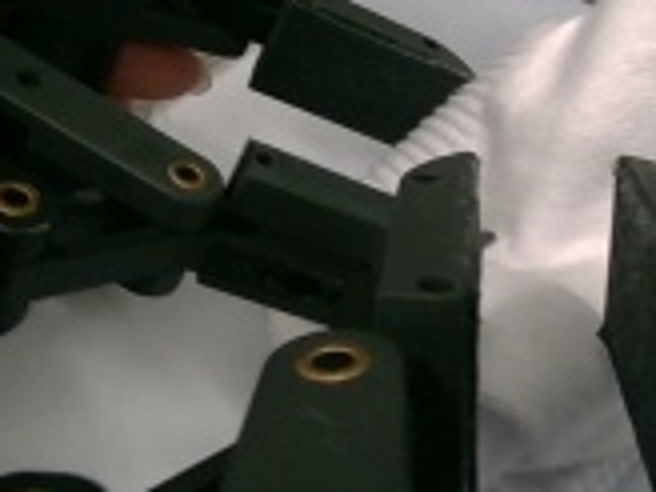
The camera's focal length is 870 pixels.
Q1. What's the z-distance of the surface at (102, 462) from the camera? I need it in cm. Digits only.
A1. 18

Q2. I'd like the distance from the camera to the surface at (286, 422). I need it in cm. Digits only.
A2. 6

Q3. Please report the distance between the lens and the surface at (422, 334). I need it in cm. Digits only.
A3. 7

Q4. For this image, is the camera closer to the surface at (522, 122) or not, when compared with the surface at (282, 134)? True or false?
A4. True.

